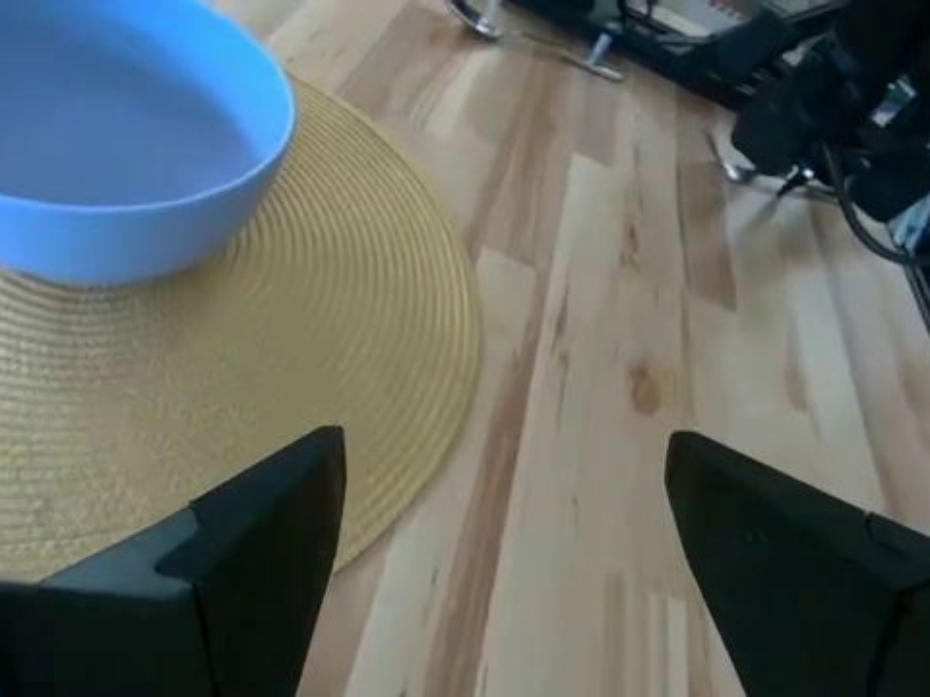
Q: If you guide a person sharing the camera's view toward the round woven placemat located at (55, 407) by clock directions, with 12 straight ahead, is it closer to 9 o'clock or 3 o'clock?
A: 9 o'clock
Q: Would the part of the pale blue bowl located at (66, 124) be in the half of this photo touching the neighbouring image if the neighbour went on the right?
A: no
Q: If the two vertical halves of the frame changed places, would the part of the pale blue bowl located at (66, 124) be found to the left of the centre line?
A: no
